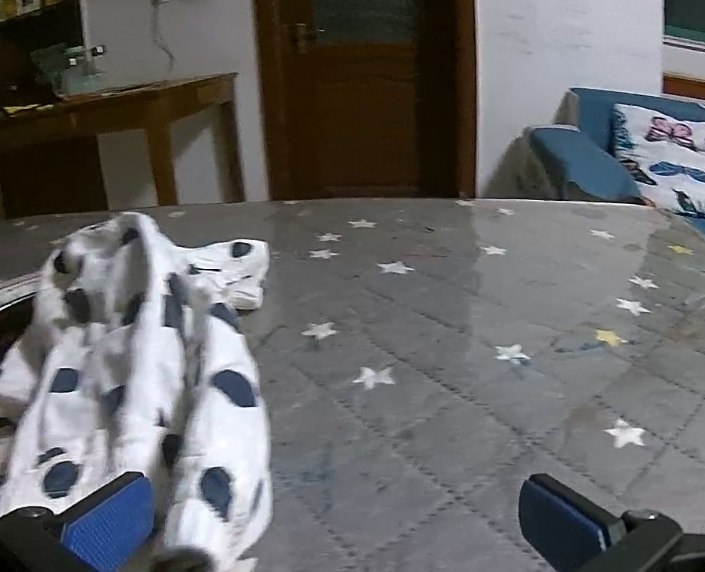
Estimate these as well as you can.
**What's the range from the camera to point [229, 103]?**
About 232.5 centimetres

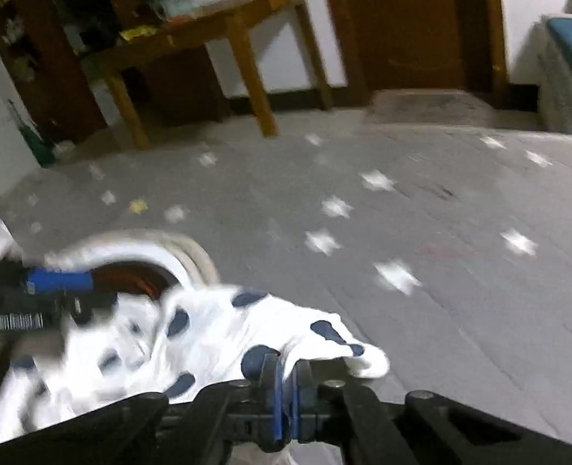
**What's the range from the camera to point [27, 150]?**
About 304.5 centimetres

